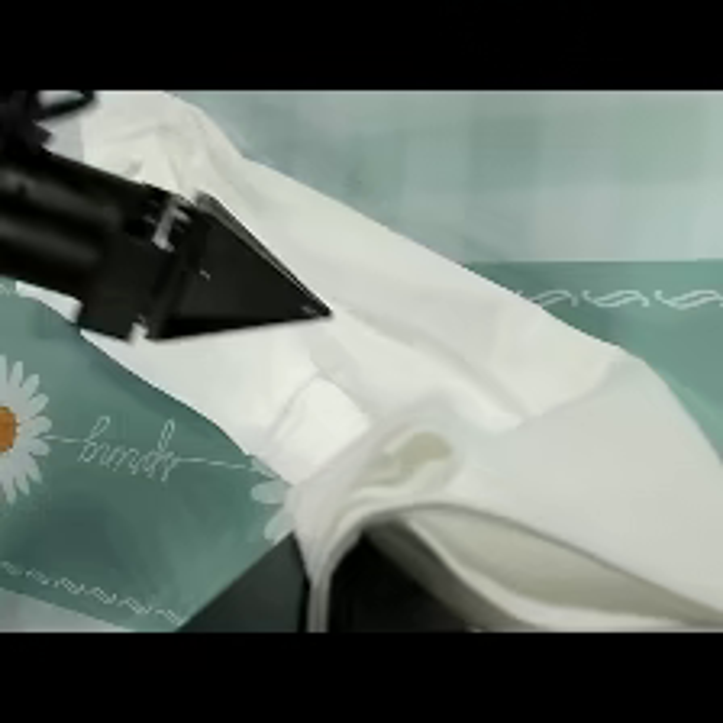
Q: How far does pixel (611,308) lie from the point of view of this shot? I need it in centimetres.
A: 38
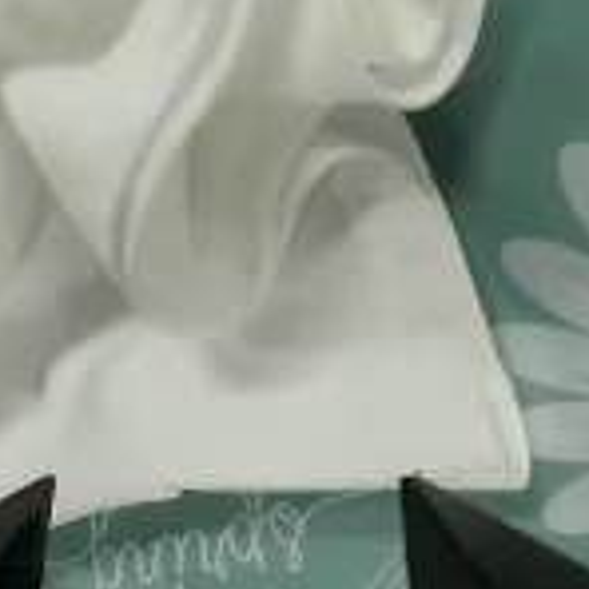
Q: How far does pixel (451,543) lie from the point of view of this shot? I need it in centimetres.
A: 17
